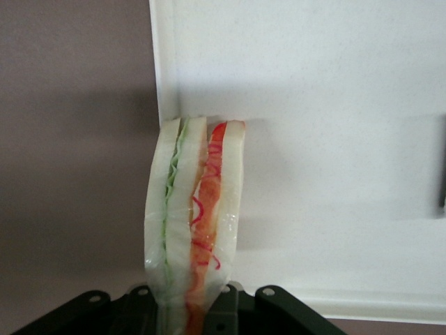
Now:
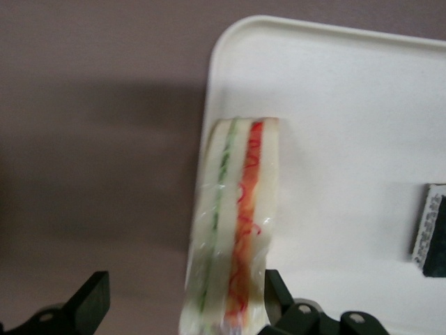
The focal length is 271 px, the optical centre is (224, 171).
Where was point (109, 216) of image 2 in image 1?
[72, 213]
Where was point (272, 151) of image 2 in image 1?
moved
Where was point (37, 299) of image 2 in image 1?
[13, 320]
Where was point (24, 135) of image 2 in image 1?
out of view
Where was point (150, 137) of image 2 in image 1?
[99, 107]
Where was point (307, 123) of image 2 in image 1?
[287, 57]
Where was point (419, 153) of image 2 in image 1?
[439, 72]
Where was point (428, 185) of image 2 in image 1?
out of view
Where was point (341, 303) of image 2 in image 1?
[363, 280]
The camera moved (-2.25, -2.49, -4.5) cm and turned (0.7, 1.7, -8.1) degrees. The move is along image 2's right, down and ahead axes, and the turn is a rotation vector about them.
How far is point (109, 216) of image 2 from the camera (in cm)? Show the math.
Match in image 1: (72, 213)
Lens distortion: small
With the camera's turn undone = (72, 213) rotated by (-0.7, -1.7, 8.1) degrees = (56, 194)
Parallax in x = 56 - 109 = -53 px
Pixels from centre = 56 - 224 = -168 px
Depth = (focal length * move right - pixels from centre * move ahead) / parallax = (271 * (-2.25) - (-168) * (-4.5)) / (-53) = (-609.75 - 756) / (-53) = -1365.75 / (-53) = 25.8 cm
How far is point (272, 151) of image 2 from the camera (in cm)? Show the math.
Match in image 1: it moved, so can't triangulate
Depth ~ 16.8 cm
